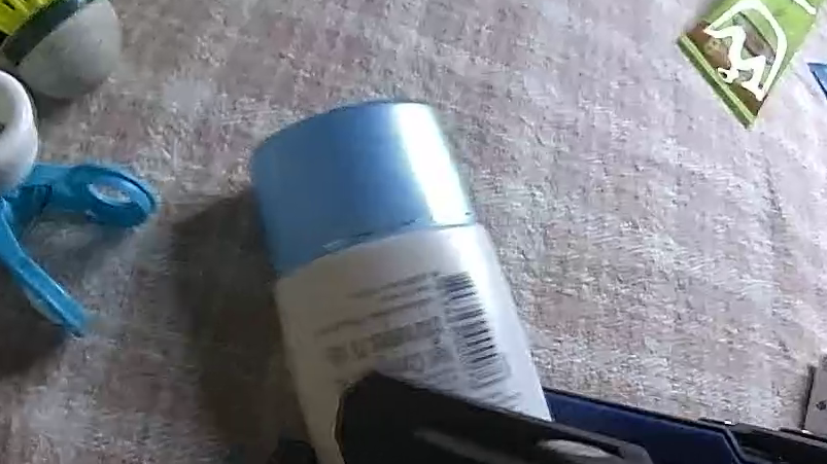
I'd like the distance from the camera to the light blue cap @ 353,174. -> roughly 11.9 cm
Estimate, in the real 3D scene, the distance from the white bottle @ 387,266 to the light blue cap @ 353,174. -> roughly 1.9 cm
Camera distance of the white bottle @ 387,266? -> roughly 11.5 cm
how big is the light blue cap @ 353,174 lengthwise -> roughly 4.1 cm
